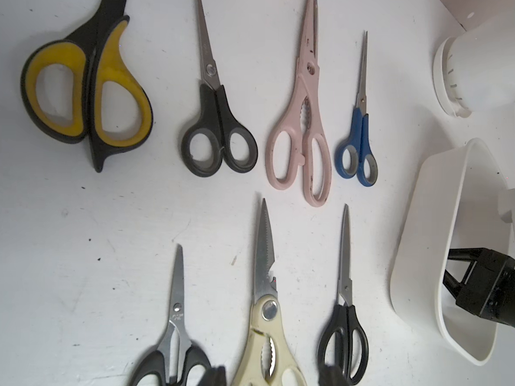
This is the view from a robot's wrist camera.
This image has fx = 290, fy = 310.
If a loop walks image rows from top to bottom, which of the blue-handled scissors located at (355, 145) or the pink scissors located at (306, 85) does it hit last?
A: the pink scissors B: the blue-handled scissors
B: the blue-handled scissors

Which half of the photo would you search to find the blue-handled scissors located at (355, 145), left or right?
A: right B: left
A: right

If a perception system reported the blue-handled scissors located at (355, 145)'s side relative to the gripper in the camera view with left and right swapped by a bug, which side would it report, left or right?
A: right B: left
B: left

